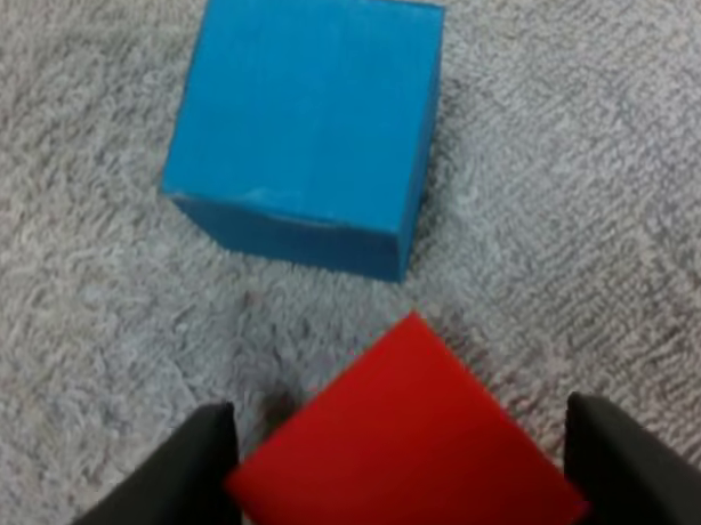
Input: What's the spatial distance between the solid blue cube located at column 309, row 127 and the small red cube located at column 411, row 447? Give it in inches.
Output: Approx. 2.0 inches.
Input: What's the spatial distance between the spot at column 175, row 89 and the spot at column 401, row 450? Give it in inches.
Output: Approx. 3.8 inches.
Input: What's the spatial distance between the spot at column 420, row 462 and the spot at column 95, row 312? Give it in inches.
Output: Approx. 3.2 inches.
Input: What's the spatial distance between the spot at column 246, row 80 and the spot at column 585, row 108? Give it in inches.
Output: Approx. 2.9 inches.
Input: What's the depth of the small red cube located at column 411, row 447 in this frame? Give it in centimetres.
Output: Approx. 9.3 centimetres.
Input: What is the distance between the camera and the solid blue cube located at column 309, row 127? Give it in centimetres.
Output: Approx. 10.7 centimetres.
